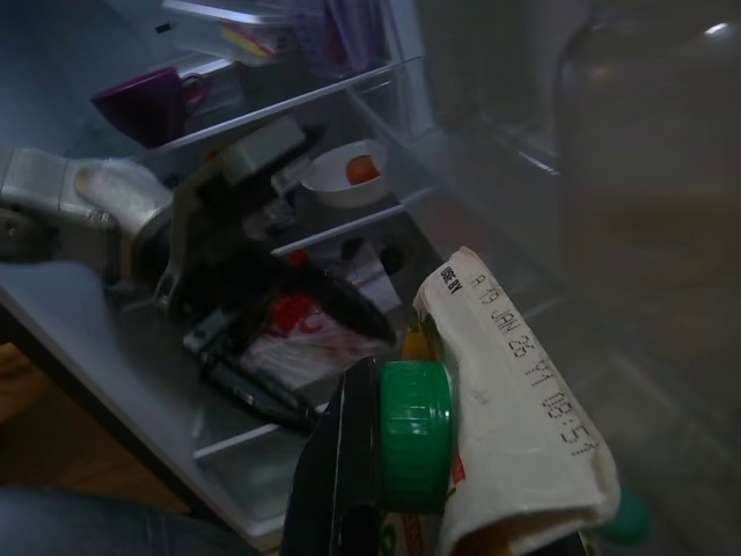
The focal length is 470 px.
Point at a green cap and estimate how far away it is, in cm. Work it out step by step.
Location: (415, 388)
Edge pixels: (416, 361), (416, 512)
Span in pixels = 512 - 361 = 151 px
True span ≈ 2.4 cm
Depth = focal length * true span / span in pixels = 470 * 2.4 / 151 = 7.5 cm
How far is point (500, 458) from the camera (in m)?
0.065
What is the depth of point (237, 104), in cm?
55.4
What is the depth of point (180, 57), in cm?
55.7
